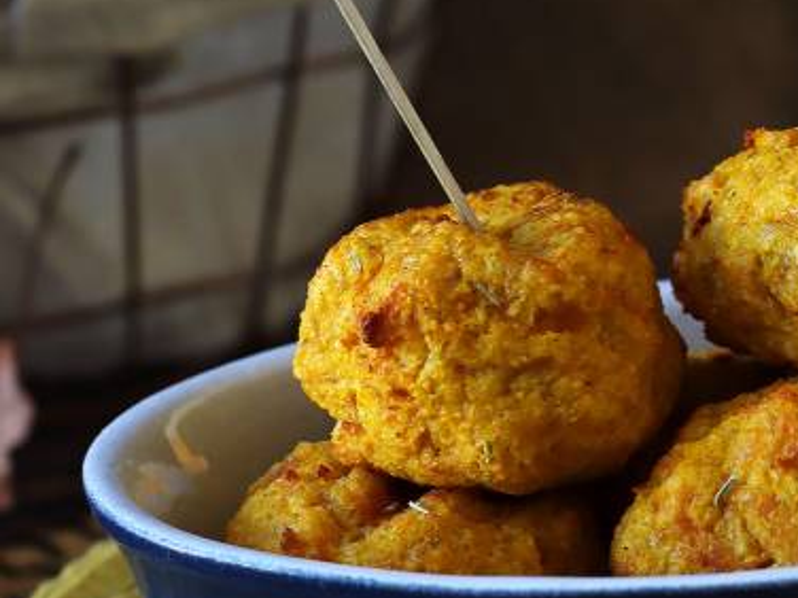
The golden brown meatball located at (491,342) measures 0.04 m across.
